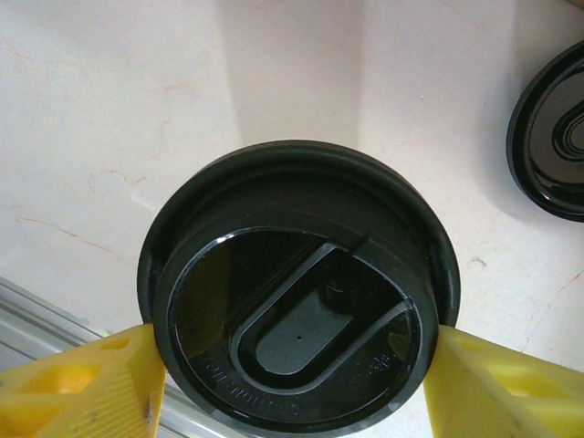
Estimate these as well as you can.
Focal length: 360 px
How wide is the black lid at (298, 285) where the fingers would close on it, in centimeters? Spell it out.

eight centimetres

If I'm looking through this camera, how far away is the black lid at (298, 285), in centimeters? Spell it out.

nine centimetres

